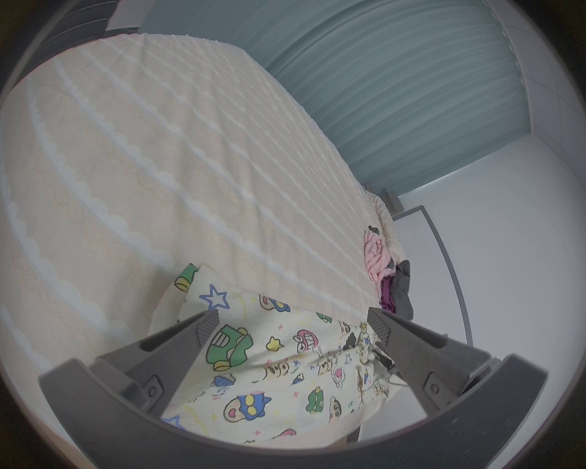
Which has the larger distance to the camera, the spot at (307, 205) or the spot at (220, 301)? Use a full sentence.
Depth comparison of the spot at (307, 205) and the spot at (220, 301): the farther is the spot at (307, 205).
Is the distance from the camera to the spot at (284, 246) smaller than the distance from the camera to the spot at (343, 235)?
Yes
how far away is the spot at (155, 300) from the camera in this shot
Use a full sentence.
The distance from the camera to the spot at (155, 300) is 10.9 centimetres.
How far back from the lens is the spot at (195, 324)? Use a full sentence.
The spot at (195, 324) lies at roughly 7.0 centimetres from the camera.
